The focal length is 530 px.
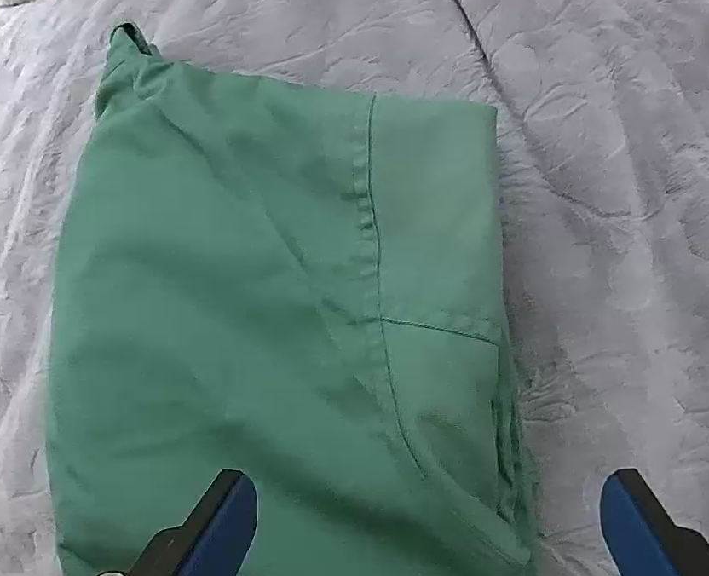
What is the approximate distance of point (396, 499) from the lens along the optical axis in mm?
209

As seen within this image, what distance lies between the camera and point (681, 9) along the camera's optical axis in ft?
0.88

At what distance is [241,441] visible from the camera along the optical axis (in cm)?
23.5

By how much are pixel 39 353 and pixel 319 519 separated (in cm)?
25.0

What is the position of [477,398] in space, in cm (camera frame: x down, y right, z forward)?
(4.6, 5.1, 21.3)

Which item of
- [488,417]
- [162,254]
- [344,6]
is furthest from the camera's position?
[344,6]

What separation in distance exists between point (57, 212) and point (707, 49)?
47.0 centimetres

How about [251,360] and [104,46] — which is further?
[104,46]

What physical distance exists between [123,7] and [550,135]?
15.87 inches

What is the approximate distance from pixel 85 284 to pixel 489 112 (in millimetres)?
232

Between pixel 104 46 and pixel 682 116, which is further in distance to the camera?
pixel 104 46

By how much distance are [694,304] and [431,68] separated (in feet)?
0.68

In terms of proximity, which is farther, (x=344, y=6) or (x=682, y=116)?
(x=344, y=6)

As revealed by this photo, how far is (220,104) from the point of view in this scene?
0.920ft

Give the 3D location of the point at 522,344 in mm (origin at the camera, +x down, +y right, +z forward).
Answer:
(28, 85, 257)

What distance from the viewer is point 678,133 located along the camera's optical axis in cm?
24.9

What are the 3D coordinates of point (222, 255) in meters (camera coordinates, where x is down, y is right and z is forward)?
(-0.017, -0.065, 0.255)

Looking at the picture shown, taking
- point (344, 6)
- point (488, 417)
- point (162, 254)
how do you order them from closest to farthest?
point (488, 417) → point (162, 254) → point (344, 6)

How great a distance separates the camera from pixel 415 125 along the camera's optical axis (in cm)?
25.7

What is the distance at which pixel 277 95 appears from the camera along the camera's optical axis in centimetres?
27.6

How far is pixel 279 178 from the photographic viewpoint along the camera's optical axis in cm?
26.5

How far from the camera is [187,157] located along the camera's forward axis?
0.28 m

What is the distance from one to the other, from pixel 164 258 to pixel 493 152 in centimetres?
17.3
